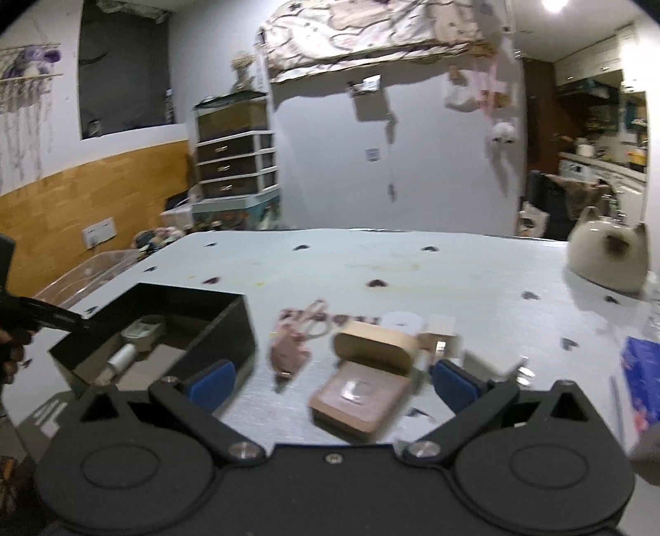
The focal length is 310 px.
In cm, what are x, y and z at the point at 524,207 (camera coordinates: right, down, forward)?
(78.4, -32.6, 108.0)

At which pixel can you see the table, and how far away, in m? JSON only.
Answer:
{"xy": [412, 264], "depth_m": 0.514}

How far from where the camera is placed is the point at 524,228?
1090 mm

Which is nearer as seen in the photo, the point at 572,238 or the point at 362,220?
the point at 572,238

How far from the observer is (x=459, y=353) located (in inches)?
11.99

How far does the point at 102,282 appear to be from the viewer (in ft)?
2.043

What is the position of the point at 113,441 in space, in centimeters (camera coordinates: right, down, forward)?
(-4.9, 3.4, 4.7)

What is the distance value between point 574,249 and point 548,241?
0.457ft

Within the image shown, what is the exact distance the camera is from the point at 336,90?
1.173 metres

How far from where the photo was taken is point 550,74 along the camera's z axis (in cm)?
211.0

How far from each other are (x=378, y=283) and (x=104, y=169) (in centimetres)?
130.6

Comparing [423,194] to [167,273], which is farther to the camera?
[423,194]

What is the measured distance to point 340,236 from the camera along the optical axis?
0.675 m

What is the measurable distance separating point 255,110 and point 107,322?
121.1 cm

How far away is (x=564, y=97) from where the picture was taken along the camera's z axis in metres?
2.112

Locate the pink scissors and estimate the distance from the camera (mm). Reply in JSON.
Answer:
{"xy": [295, 342], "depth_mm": 319}

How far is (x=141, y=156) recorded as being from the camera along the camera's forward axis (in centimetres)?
117.9

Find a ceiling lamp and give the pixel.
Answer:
(554,5)

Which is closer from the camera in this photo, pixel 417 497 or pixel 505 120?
pixel 417 497

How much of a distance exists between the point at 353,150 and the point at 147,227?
3.468 feet
